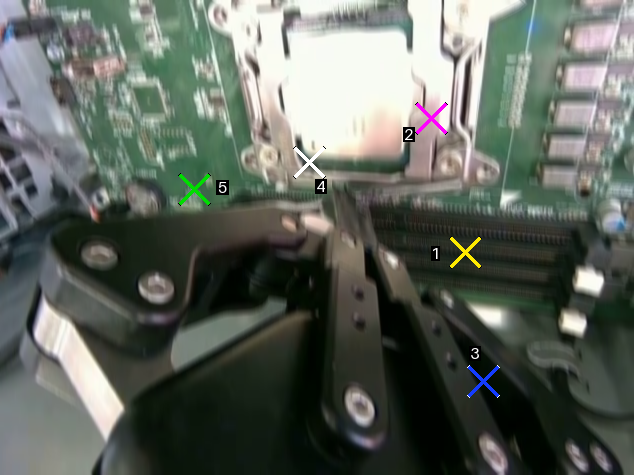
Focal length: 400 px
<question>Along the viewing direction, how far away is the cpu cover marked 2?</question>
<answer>around 0.130 metres</answer>
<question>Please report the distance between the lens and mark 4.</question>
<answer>around 0.154 metres</answer>
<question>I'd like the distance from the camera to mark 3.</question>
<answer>around 0.099 metres</answer>
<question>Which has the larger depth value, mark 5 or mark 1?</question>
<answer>mark 5</answer>
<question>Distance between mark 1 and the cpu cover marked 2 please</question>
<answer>around 0.058 metres</answer>
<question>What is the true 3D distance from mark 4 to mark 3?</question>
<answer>around 0.097 metres</answer>
